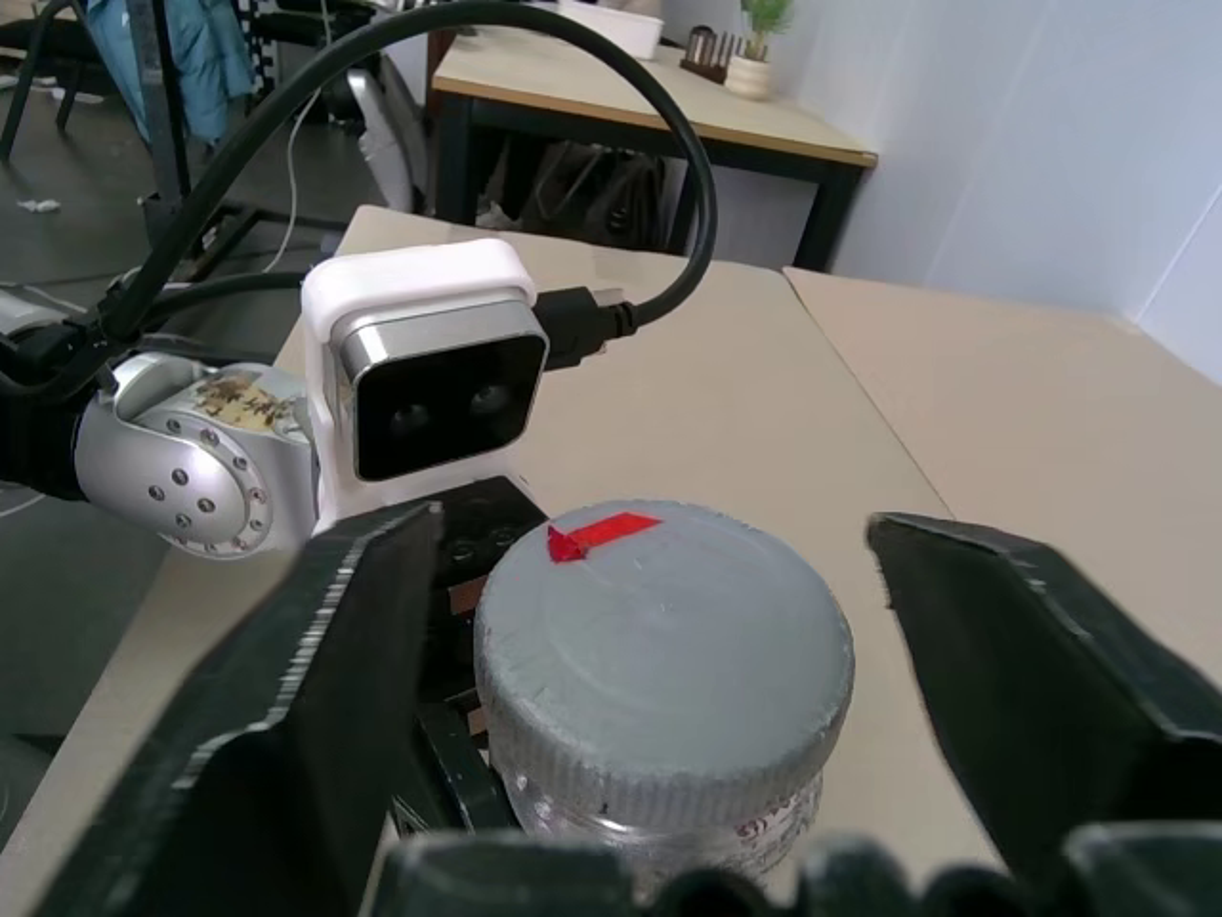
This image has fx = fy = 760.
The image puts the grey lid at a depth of ten centimetres.
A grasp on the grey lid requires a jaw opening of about five centimetres.
